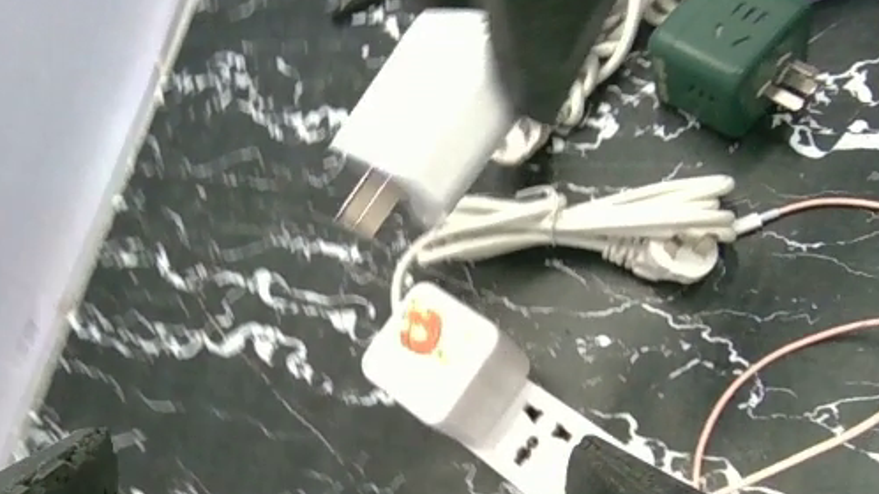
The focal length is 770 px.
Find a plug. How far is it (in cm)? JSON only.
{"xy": [726, 46], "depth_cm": 37.7}
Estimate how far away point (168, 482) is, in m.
0.53
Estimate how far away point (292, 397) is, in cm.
50.5
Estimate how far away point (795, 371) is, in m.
0.37
